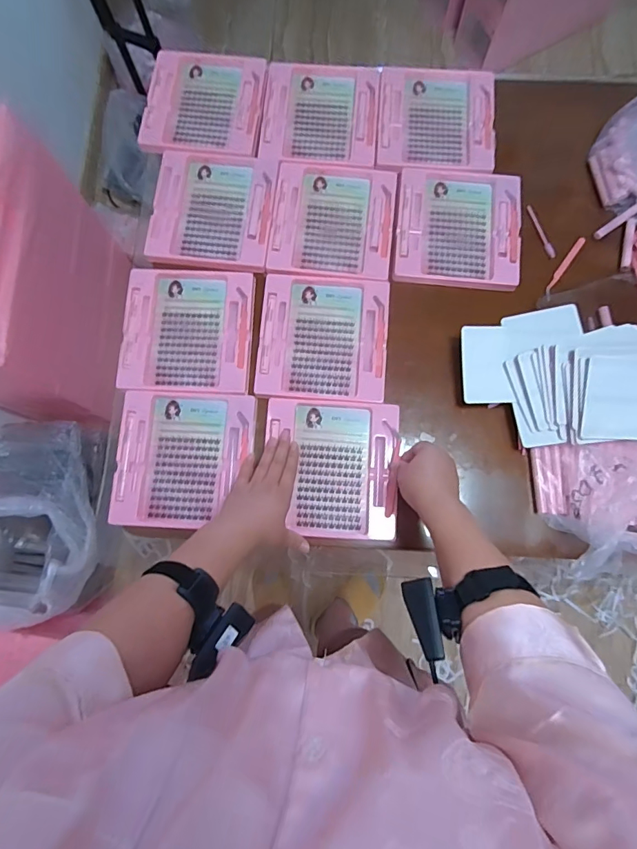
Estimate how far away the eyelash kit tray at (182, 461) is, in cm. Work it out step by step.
Edges: (116, 451), (253, 451)
True size ≈ 19.8 cm
Apparent size = 253 − 116 = 137 px
Focal length ≈ 460 px
Distance = focal length × true size / apparent size = 460 × 19.8 / 137 = 66.5 cm
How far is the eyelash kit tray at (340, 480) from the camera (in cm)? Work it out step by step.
Edges: (334, 402), (335, 540)
True size ≈ 19.7 cm
Apparent size = √((335 − 334)² + (540 − 402)²) = 138 px
Distance = focal length × true size / apparent size = 460 × 19.7 / 138 = 65.7 cm
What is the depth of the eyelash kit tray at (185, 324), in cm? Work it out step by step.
Edges: (122, 331), (252, 331)
True size ≈ 19.6 cm
Apparent size = 252 − 122 = 130 px
Distance = focal length × true size / apparent size = 460 × 19.6 / 130 = 69.4 cm
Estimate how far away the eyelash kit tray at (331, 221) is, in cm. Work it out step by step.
Edges: (272, 216), (393, 226)
True size ≈ 19.4 cm
Apparent size = √((393 − 272)² + (226 − 216)²) = 121 px
Distance = focal length × true size / apparent size = 460 × 19.4 / 121 = 73.8 cm
